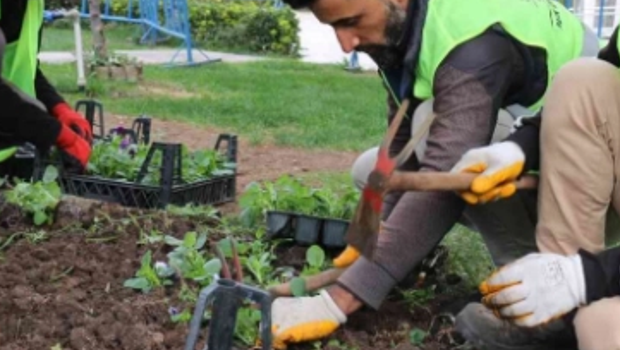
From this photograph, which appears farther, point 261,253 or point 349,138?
point 349,138

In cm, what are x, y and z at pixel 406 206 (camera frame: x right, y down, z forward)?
(23, 8, 272)

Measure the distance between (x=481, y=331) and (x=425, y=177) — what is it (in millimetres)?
445

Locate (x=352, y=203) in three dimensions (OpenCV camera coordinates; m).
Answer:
(0.13, 0.09, 3.48)

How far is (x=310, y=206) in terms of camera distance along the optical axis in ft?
11.5

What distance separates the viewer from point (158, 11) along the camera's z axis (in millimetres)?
12495

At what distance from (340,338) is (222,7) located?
11.1 metres

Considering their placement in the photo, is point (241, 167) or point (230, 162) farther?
point (241, 167)

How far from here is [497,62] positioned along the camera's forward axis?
107 inches

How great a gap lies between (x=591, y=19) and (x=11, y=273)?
9.93 m

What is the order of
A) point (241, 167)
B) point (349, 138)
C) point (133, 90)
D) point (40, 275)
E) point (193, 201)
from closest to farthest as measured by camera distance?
1. point (40, 275)
2. point (193, 201)
3. point (241, 167)
4. point (349, 138)
5. point (133, 90)

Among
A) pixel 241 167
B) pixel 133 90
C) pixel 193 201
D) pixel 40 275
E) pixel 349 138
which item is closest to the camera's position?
pixel 40 275

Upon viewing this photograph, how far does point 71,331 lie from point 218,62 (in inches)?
309

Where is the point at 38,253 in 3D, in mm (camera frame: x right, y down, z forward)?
(-762, 220, 3178)

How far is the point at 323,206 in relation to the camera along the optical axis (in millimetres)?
3508

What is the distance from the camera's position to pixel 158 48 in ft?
39.4

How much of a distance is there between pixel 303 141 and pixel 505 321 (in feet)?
11.3

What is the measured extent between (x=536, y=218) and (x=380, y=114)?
164 inches

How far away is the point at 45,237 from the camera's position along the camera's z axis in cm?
336

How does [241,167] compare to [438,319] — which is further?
[241,167]

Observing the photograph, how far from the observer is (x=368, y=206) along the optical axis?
8.12 feet

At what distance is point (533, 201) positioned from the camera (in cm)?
295

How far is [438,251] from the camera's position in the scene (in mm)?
3268
